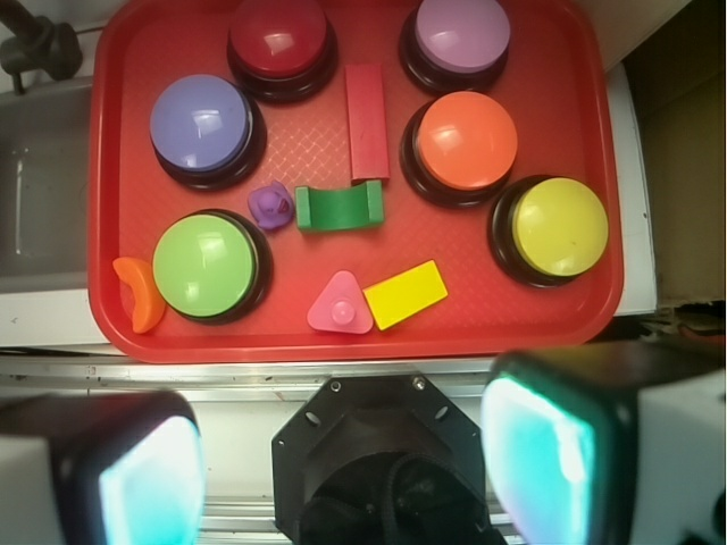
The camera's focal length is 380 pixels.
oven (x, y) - No oven visible.
green button position in the image - 207,265
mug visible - N.
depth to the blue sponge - No blue sponge in view.
estimated 3D distance, pixel 663,160 to pixel 247,78 - 352 millimetres.
sensor-to-pixel 127,76 distance - 292 millimetres.
the green block depth estimate - 281 millimetres.
red bar in view - Y.
distance from camera to the red tray @ 590,136 - 298 millimetres.
